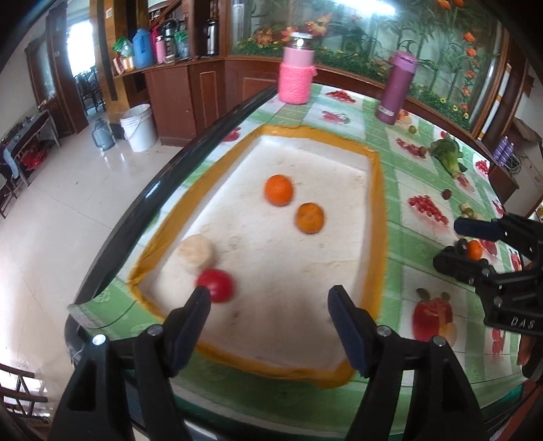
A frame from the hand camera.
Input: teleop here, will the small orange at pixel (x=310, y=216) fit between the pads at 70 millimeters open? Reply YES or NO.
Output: YES.
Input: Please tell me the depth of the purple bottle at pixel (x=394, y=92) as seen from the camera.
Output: 361 millimeters.
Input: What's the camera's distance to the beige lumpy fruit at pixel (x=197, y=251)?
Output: 163 millimeters.
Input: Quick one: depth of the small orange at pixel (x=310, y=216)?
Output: 201 millimeters.
